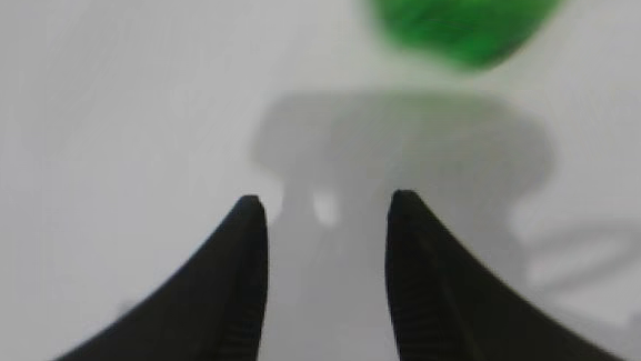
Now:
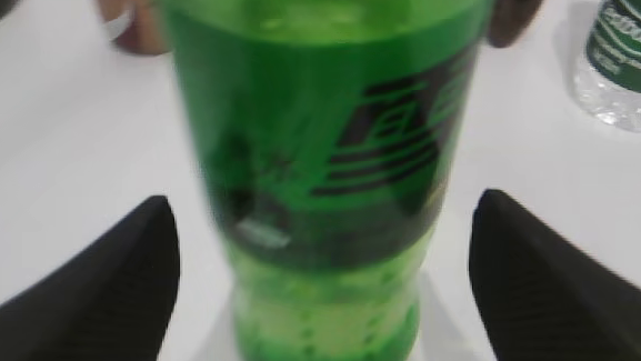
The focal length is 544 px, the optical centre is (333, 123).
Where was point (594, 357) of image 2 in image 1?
on the gripper
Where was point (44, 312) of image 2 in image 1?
on the gripper
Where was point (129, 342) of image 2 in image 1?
on the gripper
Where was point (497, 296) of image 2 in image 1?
on the gripper
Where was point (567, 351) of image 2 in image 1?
on the gripper
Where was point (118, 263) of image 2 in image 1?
on the gripper
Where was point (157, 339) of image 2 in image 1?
on the gripper
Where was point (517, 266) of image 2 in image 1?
on the gripper
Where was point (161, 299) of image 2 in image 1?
on the gripper
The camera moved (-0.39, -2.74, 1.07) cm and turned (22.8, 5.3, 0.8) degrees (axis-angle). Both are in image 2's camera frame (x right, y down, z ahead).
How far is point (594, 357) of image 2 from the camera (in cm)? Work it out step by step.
Same point in image 1: it moves with the camera, so can't triangulate
Estimated depth ~ 7.2 cm
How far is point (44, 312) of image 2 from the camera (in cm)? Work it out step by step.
Same point in image 1: it moves with the camera, so can't triangulate
Estimated depth ~ 7.6 cm
